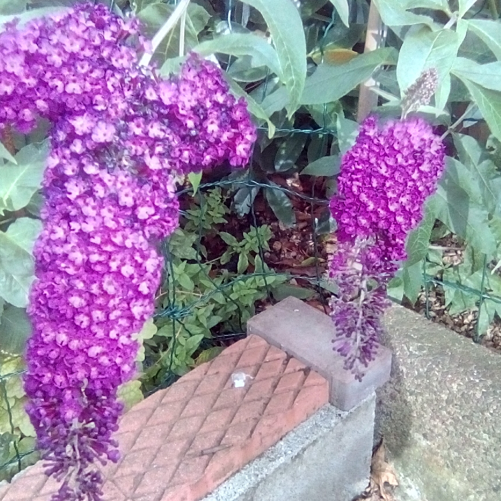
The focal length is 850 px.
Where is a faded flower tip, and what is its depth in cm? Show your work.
Location: (420, 92)
Edges: (401, 117), (436, 69)
Size in the image = √((436 - 401)² + (117 - 69)²) = 59 px
Physical size ≈ 3.8 cm
Distance from the camera = focal length × physical size / size in the image = 850 × 3.8 / 59 = 54.7 cm
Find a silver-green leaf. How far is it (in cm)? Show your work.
Location: (243, 49)
Edges: (202, 42), (278, 58)
Size in the image = √((278 - 202)² + (58 - 42)²) = 78 px
Physical size ≈ 5.5 cm
Distance from the camera = focal length × physical size / size in the image = 850 × 5.5 / 78 = 59.9 cm
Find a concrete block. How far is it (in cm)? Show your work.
Location: (318, 349)
Edges: (265, 310), (374, 389)
Size in the image = √((374 - 265)² + (389 - 310)²) = 135 px
Physical size ≈ 14.3 cm
Distance from the camera = focal length × physical size / size in the image = 850 × 14.3 / 135 = 90.0 cm
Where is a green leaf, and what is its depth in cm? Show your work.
Location: (333, 80)
Edges: (264, 109), (397, 53)
Size in the image = √((397 - 264)² + (109 - 53)²) = 144 px
Physical size ≈ 12.0 cm
Distance from the camera = focal length × physical size / size in the image = 850 × 12.0 / 144 = 70.8 cm
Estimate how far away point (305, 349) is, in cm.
89.4
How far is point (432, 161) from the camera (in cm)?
56.7
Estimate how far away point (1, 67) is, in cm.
49.1
